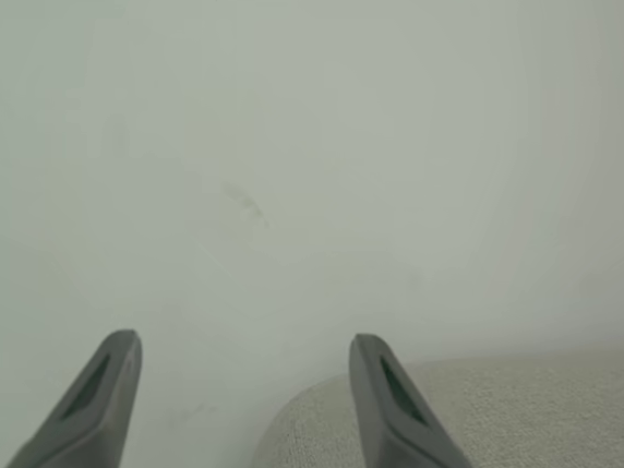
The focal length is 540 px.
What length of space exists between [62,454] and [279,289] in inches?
16.86

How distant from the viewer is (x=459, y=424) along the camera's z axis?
31.6 cm

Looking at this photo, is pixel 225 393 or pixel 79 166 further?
pixel 225 393

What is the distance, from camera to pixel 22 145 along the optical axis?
41.8 centimetres

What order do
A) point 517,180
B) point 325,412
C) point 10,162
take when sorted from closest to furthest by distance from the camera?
1. point 325,412
2. point 10,162
3. point 517,180

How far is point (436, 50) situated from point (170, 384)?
1.253 ft

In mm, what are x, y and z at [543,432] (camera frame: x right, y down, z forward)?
(132, 114, 307)

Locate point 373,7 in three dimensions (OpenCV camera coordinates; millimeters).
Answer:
(44, -172, 443)

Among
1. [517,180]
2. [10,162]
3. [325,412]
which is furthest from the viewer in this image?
[517,180]

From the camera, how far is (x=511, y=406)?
0.331 m

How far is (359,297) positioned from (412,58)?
21.0cm

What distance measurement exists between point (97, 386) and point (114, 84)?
0.381m

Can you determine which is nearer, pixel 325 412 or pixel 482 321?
pixel 325 412

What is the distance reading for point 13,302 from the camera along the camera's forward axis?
453 mm

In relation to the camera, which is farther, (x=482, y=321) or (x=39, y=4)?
(x=482, y=321)

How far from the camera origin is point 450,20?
0.457 metres

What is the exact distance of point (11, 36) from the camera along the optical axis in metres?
0.395

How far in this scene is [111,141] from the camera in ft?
1.414

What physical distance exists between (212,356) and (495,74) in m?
0.351

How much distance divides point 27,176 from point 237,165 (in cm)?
17.2

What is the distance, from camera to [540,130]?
499 millimetres

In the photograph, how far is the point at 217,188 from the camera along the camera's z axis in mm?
459

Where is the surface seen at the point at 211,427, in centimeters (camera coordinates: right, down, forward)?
(-10.7, 20.3, 53.4)
